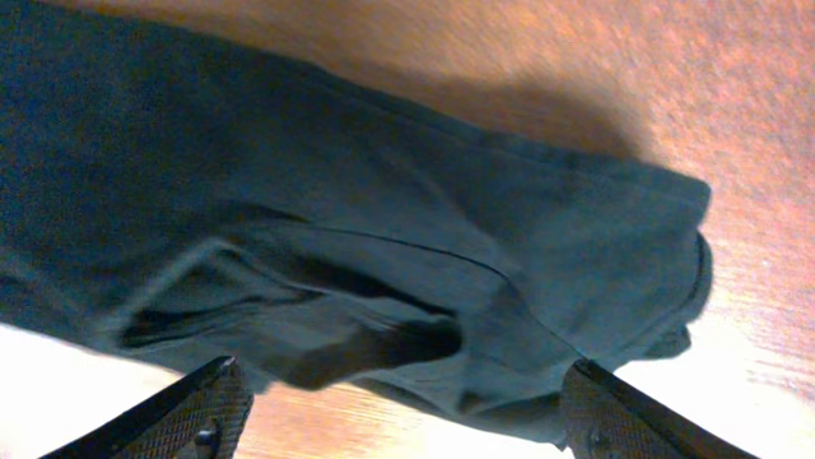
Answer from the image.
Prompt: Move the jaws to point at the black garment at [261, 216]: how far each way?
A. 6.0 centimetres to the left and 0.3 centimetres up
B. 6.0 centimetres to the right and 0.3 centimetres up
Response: A

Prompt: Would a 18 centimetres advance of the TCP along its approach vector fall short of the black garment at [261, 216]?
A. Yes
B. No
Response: B

